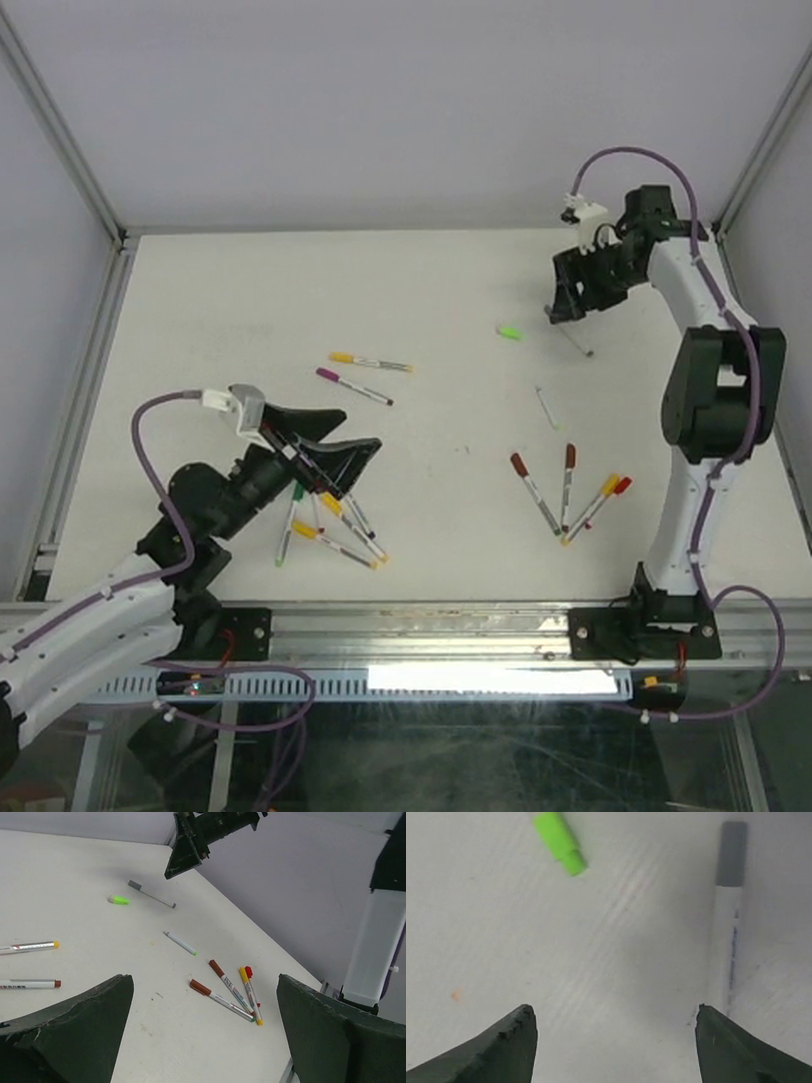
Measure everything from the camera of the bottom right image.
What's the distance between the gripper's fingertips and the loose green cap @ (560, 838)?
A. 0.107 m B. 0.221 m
A. 0.107 m
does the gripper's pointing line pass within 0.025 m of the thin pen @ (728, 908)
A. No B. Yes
A. No
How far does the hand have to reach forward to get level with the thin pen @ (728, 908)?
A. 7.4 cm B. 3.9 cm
A. 7.4 cm
